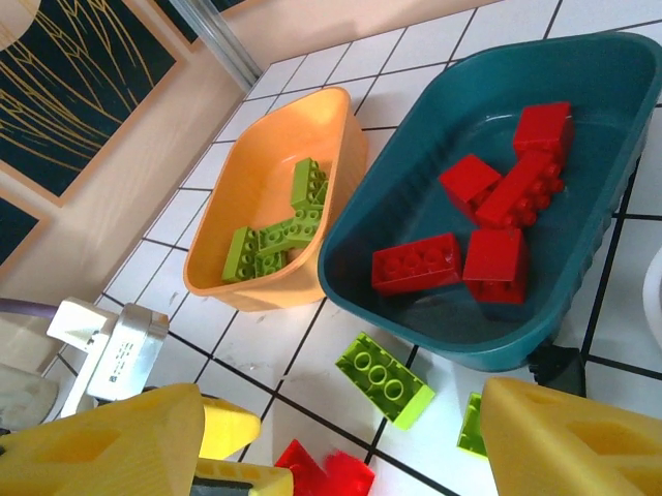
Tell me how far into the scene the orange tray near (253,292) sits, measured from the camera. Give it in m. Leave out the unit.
0.338
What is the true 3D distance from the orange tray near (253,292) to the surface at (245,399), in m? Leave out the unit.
0.093
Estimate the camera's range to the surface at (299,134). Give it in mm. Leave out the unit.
491
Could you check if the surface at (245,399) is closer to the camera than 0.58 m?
yep
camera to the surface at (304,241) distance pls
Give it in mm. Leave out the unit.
365
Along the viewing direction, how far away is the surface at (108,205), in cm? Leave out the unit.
66.1
